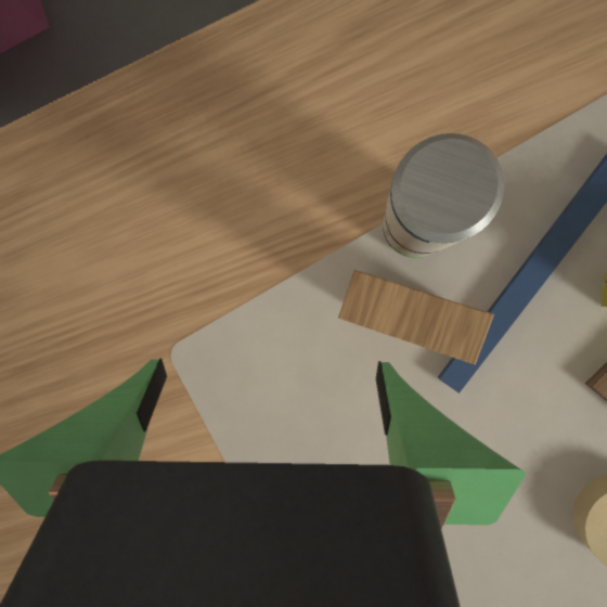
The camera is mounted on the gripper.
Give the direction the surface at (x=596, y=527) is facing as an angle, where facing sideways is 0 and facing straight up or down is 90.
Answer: 90 deg
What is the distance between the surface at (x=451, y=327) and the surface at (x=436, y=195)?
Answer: 7 cm
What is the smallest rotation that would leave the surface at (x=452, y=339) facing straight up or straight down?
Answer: 0 deg
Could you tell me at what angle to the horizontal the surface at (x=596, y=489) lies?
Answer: 90 deg
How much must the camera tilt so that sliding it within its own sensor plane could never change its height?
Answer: 10 deg
